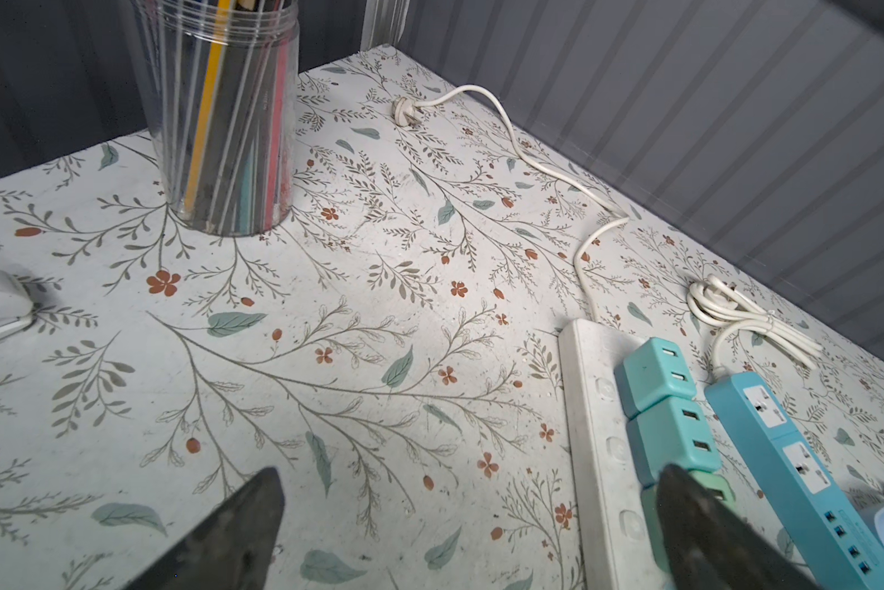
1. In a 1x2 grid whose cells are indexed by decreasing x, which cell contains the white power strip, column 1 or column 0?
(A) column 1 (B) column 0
(B) column 0
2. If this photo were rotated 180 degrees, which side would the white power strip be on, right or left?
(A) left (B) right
(A) left
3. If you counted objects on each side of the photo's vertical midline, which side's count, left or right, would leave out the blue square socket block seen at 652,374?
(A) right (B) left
(B) left
